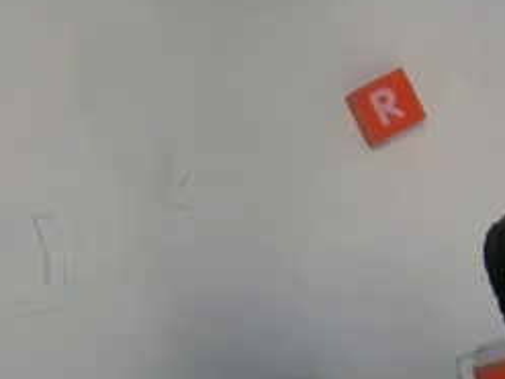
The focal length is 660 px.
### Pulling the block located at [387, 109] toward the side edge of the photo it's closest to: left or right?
right

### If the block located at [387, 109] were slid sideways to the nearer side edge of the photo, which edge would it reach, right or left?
right

